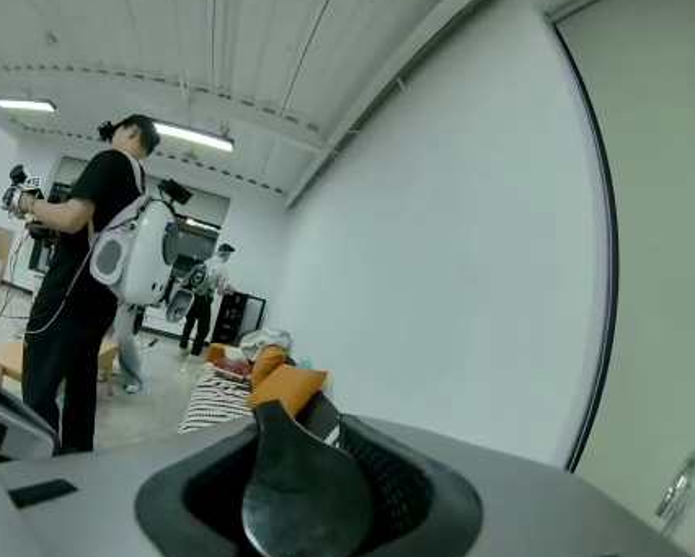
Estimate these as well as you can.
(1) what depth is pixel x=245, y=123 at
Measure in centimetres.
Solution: ~210.0 centimetres
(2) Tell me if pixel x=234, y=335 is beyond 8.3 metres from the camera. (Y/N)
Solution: N
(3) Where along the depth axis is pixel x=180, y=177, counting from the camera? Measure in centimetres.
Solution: ~335.7 centimetres
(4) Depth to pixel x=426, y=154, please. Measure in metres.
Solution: ~1.069 metres
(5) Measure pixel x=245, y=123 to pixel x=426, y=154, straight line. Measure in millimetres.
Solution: ~1954 millimetres
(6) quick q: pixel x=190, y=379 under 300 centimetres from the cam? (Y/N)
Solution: Y
